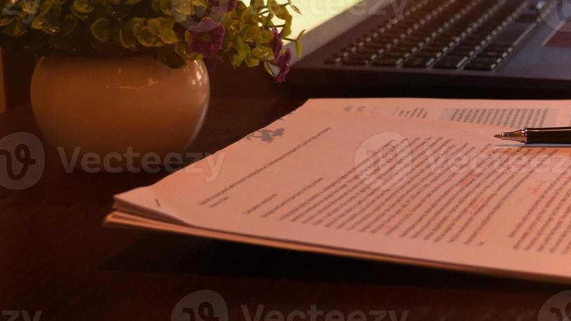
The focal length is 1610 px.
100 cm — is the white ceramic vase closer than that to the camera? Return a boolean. true
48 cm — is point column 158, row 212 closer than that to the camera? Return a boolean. false
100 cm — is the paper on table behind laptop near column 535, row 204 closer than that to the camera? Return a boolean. true
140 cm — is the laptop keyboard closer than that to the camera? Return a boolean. true
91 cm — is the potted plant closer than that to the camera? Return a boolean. true
